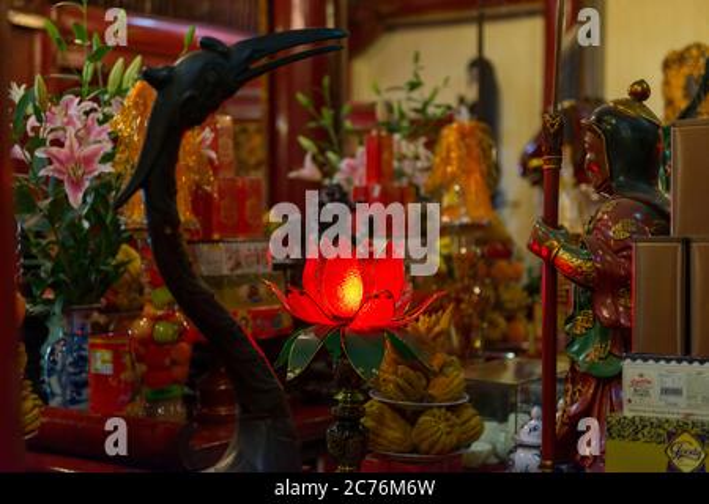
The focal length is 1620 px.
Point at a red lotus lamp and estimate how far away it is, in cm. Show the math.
Position in the image: (350, 334)
Opposite edges: (337, 470), (356, 259)
Size in the image = sqrt((356 - 337)^2 + (470 - 259)^2) = 212 px
True size ≈ 33.1 cm
Distance from the camera = focal length * true size / size in the image = 1620 * 33.1 / 212 = 252.9 cm
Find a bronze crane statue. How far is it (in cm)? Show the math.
Position in the image: (169, 249)
Opposite edges: (200, 41), (241, 470)
Size in the image = sqrt((241 - 200)^2 + (470 - 41)^2) = 431 px
True size ≈ 55.3 cm
Distance from the camera = focal length * true size / size in the image = 1620 * 55.3 / 431 = 207.9 cm
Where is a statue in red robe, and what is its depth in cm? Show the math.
Position in the image: (605, 257)
Opposite edges: (571, 459), (634, 84)
Size in the image = sqrt((634 - 571)^2 + (459 - 84)^2) = 380 px
True size ≈ 67.0 cm
Distance from the camera = focal length * true size / size in the image = 1620 * 67.0 / 380 = 285.6 cm
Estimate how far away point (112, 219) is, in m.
3.469
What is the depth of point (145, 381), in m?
3.300
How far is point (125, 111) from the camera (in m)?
3.469
